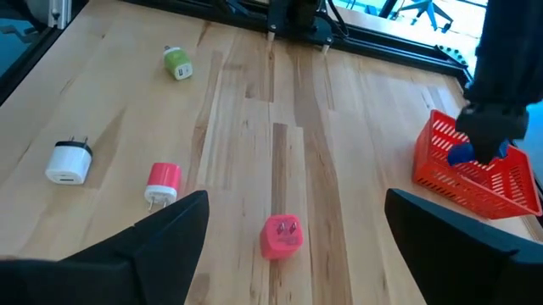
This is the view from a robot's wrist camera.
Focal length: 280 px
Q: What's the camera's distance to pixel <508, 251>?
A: Pixel <508, 251> has a depth from the camera of 6.0 cm.
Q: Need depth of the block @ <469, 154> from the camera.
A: The camera sees the block @ <469, 154> at a depth of 36.6 cm.
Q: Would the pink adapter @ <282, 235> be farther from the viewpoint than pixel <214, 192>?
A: No
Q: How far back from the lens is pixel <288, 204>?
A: The distance from the camera to pixel <288, 204> is 32.5 cm.
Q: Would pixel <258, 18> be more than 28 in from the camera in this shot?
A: No
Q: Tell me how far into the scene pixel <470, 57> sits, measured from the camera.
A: Seen from the camera, pixel <470, 57> lies at a depth of 62.5 cm.
